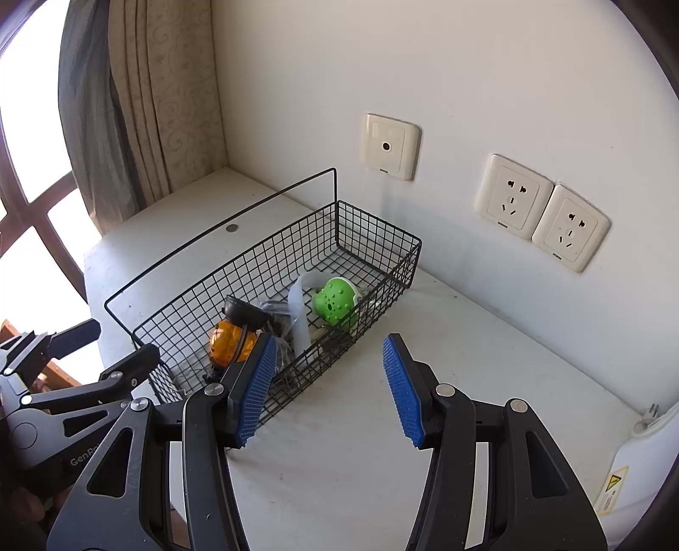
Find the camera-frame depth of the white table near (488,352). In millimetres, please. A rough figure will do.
301

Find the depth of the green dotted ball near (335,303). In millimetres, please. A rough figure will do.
302

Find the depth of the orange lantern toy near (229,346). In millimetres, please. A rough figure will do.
265

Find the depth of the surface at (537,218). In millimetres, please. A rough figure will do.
230

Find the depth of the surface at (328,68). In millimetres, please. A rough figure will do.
309

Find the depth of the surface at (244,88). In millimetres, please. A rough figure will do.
454

